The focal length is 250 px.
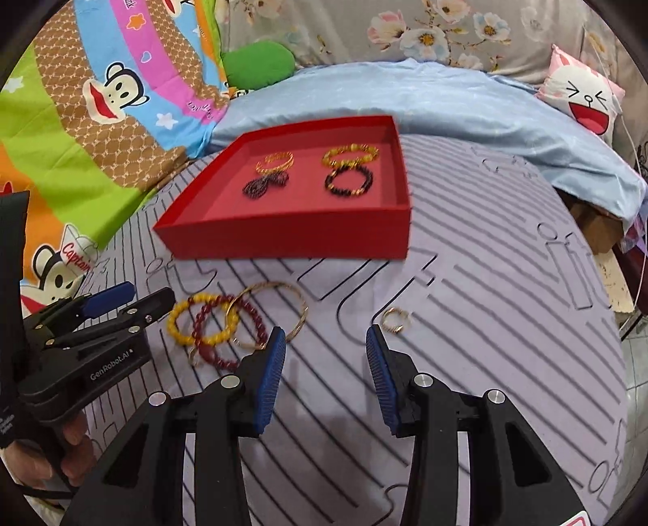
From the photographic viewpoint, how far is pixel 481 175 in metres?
0.254

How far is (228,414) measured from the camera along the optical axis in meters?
0.062

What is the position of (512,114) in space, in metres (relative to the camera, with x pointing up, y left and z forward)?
(0.344, -0.407, 0.349)

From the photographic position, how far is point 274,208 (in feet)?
0.880

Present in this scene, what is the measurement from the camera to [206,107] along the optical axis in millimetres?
534

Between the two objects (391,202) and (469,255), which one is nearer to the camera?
(469,255)

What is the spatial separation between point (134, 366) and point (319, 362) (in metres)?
0.113

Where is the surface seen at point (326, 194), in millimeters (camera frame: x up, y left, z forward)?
(86, -1, 269)

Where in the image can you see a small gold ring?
(396,320)

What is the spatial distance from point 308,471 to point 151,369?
0.154 metres

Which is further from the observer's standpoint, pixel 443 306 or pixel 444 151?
pixel 444 151

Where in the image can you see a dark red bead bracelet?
(227, 336)

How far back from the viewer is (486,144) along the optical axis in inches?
13.68

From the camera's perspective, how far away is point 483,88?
52.2 cm

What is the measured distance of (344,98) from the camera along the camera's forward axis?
453 mm

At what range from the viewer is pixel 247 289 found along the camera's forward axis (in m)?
0.201

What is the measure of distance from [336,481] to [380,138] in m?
0.393

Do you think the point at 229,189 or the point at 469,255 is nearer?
the point at 469,255

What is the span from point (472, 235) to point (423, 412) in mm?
182
